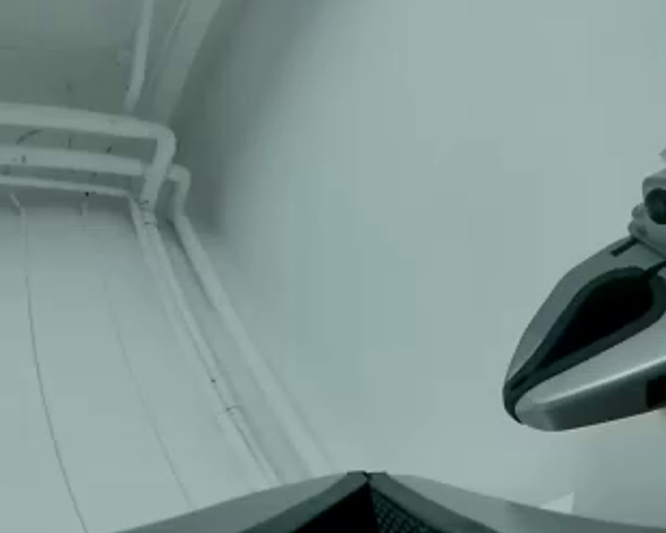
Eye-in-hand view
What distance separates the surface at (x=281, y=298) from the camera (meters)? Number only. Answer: 1.421
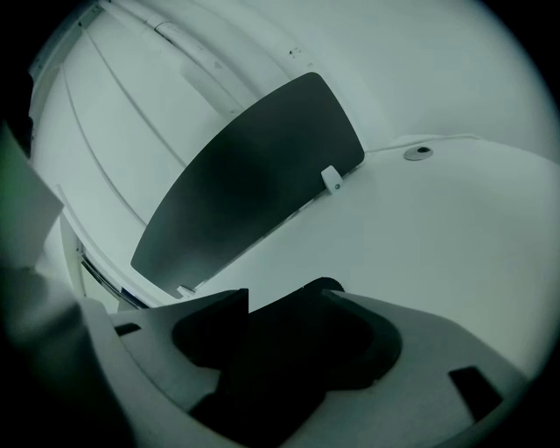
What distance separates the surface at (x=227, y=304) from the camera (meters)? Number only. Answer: 0.069
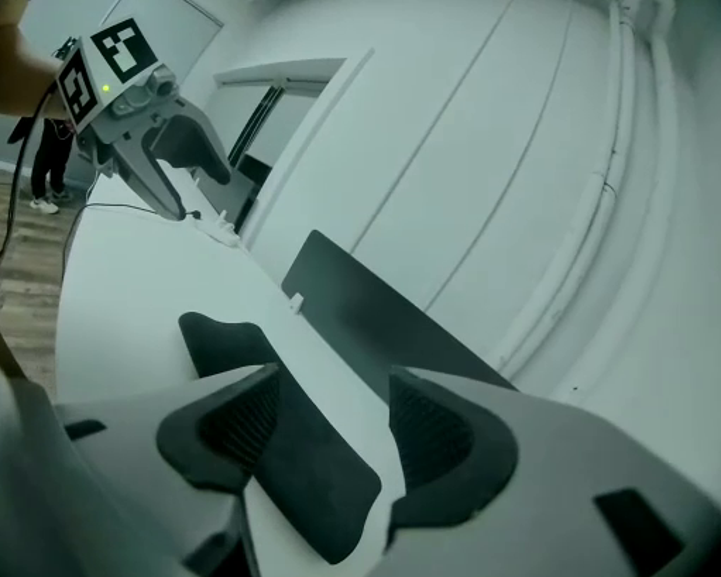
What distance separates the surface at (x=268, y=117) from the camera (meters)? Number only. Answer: 1.130
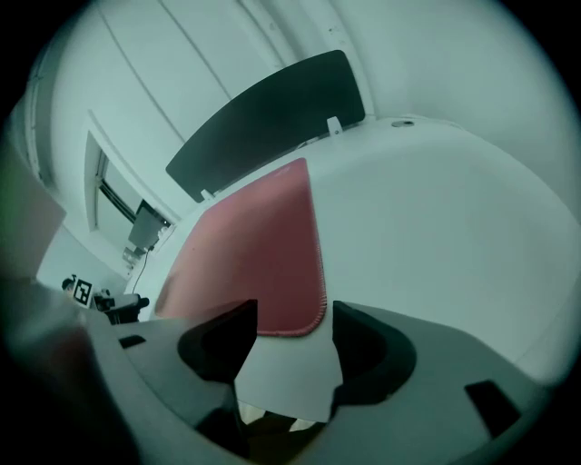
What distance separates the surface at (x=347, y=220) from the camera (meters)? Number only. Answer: 0.160
